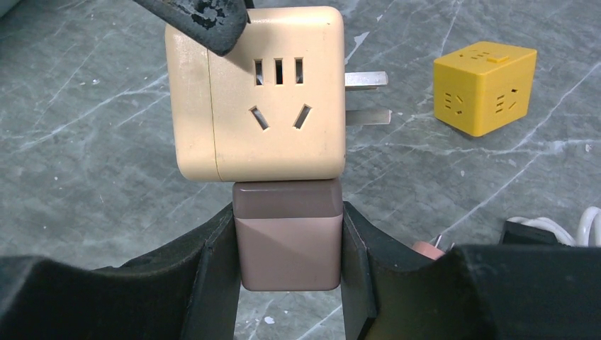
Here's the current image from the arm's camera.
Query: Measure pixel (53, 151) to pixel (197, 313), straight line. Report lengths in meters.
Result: roughly 0.303m
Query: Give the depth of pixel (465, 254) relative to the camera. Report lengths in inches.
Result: Roughly 1.5in.
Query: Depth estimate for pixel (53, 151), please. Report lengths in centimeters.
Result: The depth is 28.9cm.
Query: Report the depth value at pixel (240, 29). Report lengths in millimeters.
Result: That's 82mm.
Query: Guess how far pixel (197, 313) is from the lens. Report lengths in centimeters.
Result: I'd estimate 7.8cm.
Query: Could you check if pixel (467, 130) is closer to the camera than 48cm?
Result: yes
